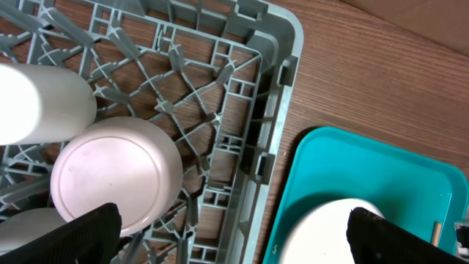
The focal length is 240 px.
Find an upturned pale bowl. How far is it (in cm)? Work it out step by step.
Position in the image: (117, 176)
Edge pixels: (58, 157), (178, 191)
Size in pixels = sqrt((178 - 58)**2 + (191 - 157)**2) = 125 px
Physical size ~ 10.6 cm
Depth = focal length * physical size / size in pixels = 240 * 10.6 / 125 = 20.4 cm
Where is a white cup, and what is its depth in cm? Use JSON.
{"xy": [37, 103], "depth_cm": 16.7}
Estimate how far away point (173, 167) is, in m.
0.23
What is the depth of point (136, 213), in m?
0.21
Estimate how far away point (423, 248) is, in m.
0.06
